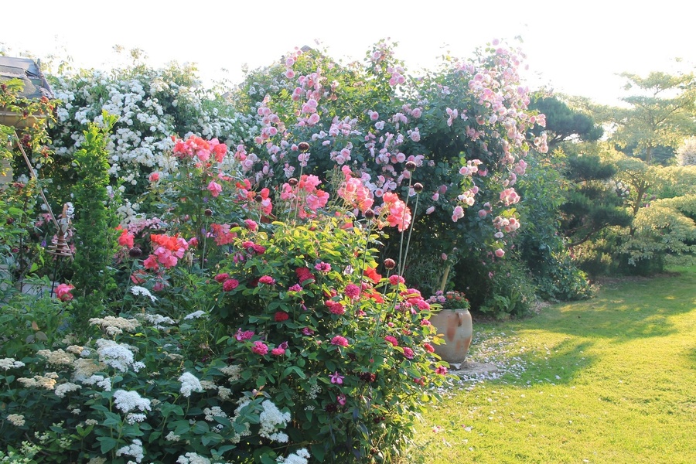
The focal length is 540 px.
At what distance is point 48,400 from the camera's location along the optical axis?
2.04 metres

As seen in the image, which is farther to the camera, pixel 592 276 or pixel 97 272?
pixel 592 276

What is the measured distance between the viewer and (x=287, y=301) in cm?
242

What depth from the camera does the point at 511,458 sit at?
3.20 m

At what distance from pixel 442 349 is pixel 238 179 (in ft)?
8.56

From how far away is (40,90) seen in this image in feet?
13.9

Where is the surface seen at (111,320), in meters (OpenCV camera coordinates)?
(-0.98, 0.37, 2.24)

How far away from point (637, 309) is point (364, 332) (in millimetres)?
7717

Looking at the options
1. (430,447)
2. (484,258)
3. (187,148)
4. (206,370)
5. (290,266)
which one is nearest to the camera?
(206,370)

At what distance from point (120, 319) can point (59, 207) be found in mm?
3283

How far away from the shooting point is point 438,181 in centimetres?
571

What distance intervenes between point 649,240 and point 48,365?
12812 millimetres

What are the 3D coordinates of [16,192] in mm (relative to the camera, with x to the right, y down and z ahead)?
(-1949, -230, 3188)

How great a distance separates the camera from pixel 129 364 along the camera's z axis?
86.5 inches

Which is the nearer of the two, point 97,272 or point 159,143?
point 97,272

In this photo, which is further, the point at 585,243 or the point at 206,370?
the point at 585,243

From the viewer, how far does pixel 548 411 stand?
13.2ft

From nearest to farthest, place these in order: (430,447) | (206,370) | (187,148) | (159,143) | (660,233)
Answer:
(206,370) < (430,447) < (187,148) < (159,143) < (660,233)

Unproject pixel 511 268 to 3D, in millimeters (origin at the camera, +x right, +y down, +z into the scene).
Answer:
(2515, 565, 8336)

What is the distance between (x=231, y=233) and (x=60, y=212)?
2.34 m

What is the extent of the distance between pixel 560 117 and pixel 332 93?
28.4 ft

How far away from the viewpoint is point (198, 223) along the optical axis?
3.69 meters

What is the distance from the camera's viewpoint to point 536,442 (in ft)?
11.3
